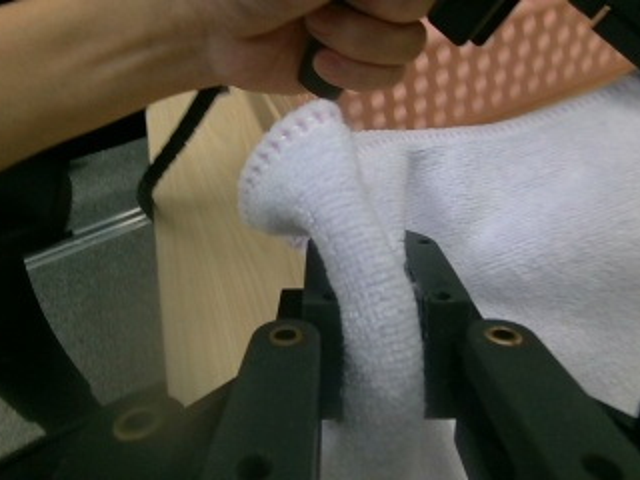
How far off is the point at column 319, row 325 from the towel seen at column 367, row 291? A rough figure will do. 1 cm.
Please compute the straight-line distance between the point at column 357, row 243 and the point at column 93, row 229. A rough figure will do. 153 cm.
What is the distance between the point at column 555, row 371 and the point at column 585, row 29, measured point to point? A rough figure will do. 31 cm.
Is the distance from the camera to the point at column 357, row 243 smaller than the distance from the camera to the point at column 555, row 371? No.
How far back from the lens is the towel seen at column 367, row 291? A rough figure will do. 8 cm.
Give me the depth of the point at column 1, row 453. A rough figure will do. 94 cm.
